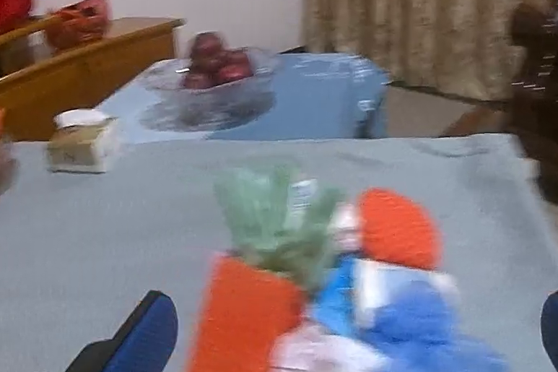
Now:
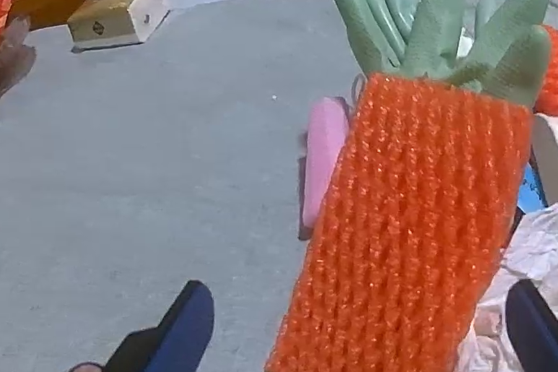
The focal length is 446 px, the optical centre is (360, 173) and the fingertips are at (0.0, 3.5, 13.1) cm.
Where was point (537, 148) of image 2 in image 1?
[350, 284]
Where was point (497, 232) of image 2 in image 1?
[279, 340]
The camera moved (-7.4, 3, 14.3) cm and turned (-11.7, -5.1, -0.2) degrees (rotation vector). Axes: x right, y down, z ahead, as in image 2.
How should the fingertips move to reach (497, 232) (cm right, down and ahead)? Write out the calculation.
In image 1: (279, 340)
Lens distortion: too large to triangulate
Depth ≈ 13.7 cm
Right of the camera ≈ 4.4 cm
Down from the camera ≈ 1.9 cm
Offset = (right, down, depth) − fingertips = (4.4, 1.9, 13.7) − (0.0, 3.5, 13.1) = (4.4, -1.6, 0.6) cm
Would closing now pinch that exact spot? maybe
